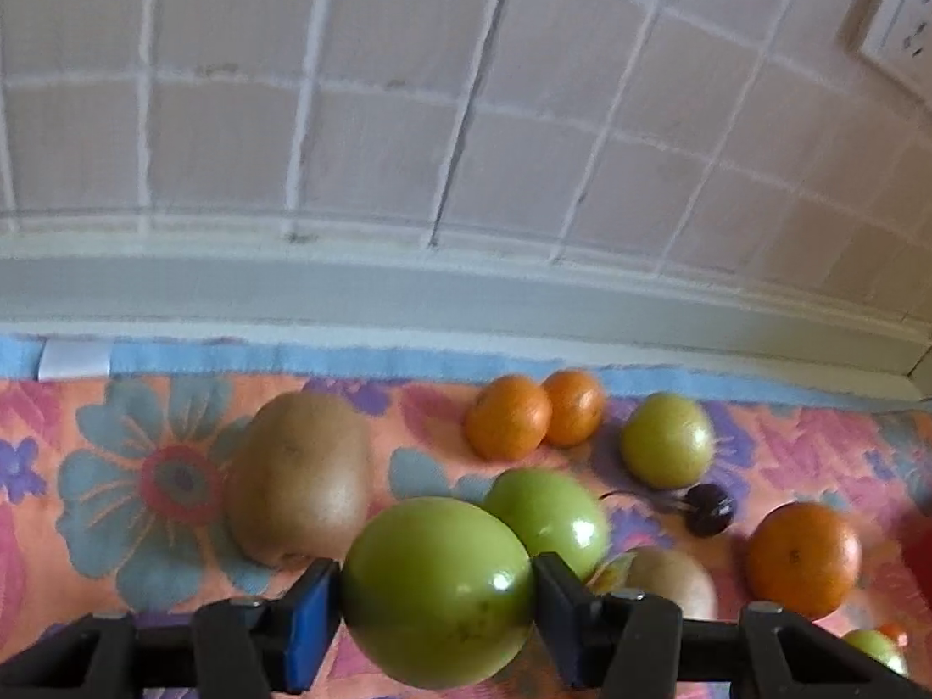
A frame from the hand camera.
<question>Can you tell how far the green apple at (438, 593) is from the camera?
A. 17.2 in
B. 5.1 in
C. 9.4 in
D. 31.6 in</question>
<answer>B.</answer>
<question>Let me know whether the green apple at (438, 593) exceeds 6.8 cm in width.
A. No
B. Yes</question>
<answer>A.</answer>
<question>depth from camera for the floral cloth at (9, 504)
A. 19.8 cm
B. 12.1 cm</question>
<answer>A.</answer>
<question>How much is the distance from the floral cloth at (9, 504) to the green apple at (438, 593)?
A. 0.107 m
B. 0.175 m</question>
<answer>B.</answer>
